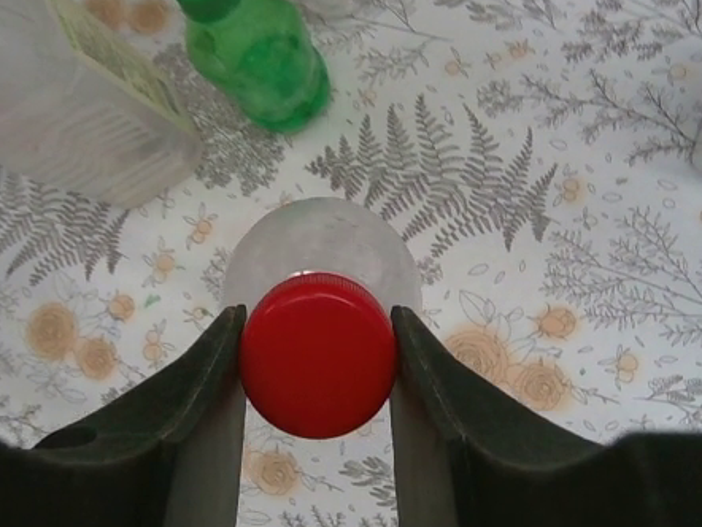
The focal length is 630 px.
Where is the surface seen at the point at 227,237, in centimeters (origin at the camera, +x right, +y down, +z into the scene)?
(-8.3, -1.8, 41.9)

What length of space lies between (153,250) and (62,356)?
0.099 metres

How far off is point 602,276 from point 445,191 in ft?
0.350

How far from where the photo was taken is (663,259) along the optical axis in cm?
37.1

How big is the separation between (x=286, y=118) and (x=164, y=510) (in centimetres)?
33.9

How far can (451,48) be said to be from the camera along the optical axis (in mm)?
404

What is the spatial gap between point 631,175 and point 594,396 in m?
0.133

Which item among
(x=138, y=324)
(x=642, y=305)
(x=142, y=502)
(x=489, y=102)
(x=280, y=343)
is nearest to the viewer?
(x=142, y=502)

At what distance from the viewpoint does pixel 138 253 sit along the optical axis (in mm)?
429

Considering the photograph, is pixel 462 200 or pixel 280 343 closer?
pixel 280 343

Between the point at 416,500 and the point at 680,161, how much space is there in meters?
0.345

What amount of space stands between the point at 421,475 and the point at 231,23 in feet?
0.818

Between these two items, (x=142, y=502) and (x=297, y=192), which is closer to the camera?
(x=142, y=502)

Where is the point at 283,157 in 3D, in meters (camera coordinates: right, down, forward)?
(-0.046, -0.071, 0.417)

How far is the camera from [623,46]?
38.6 centimetres

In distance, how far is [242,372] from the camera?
12.5 centimetres

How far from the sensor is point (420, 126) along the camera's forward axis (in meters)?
0.403

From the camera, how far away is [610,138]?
38.2cm

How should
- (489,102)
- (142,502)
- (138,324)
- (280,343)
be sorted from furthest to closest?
(138,324), (489,102), (280,343), (142,502)

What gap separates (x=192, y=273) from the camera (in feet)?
1.381

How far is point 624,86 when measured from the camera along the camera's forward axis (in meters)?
0.383

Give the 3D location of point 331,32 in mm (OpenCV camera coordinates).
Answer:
(-14, -158, 420)
